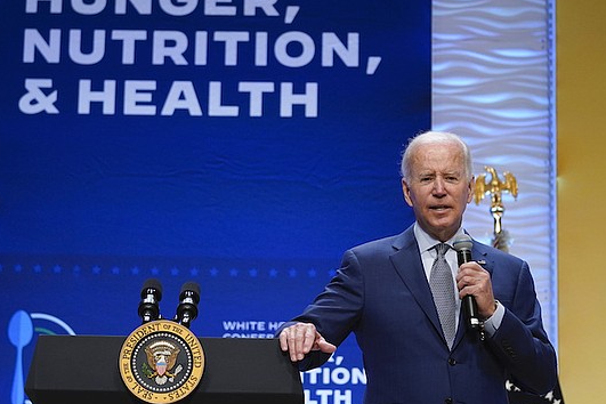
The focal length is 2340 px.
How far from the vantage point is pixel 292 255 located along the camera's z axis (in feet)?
32.6

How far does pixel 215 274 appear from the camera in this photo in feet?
32.4

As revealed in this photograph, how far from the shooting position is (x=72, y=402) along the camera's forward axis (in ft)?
15.2

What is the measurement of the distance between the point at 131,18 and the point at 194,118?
1.83ft

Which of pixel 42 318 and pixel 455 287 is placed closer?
pixel 455 287

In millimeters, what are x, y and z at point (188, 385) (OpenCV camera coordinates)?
(-225, 360, 4603)

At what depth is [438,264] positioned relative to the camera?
5.32 metres

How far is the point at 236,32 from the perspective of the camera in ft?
33.8

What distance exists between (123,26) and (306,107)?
89 cm

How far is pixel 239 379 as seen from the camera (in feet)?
15.3

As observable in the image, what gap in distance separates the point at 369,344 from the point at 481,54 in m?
5.11

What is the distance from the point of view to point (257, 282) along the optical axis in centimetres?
990

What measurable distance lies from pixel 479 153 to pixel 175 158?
4.31 ft

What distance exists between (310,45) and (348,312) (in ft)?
16.7

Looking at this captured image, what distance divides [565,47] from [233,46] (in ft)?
4.78

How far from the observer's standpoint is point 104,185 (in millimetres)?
10009

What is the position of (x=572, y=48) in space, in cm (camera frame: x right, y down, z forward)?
(118, -67, 1026)

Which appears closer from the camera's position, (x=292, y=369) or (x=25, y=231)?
(x=292, y=369)

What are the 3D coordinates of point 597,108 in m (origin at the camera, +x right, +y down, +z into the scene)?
(1.27, -0.40, 10.14)

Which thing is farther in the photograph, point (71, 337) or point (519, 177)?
point (519, 177)

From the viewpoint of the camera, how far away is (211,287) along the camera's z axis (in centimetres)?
986
